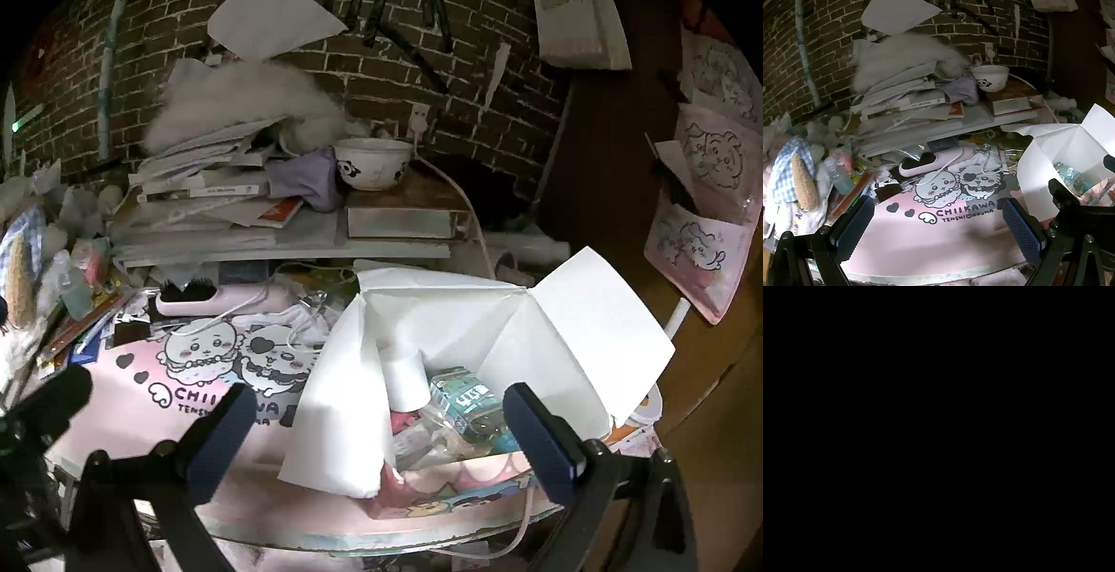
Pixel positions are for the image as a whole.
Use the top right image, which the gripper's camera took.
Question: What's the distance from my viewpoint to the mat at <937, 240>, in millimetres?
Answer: Roughly 252 mm from the viewpoint.

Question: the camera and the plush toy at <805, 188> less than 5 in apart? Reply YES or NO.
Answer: NO.

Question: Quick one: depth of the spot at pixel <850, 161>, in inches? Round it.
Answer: Depth: 14 in.

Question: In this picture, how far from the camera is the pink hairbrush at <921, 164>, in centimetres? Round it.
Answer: 37 cm from the camera.

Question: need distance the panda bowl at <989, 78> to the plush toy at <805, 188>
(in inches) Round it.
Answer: About 19 in.

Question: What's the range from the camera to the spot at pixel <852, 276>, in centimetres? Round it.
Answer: About 18 cm from the camera.

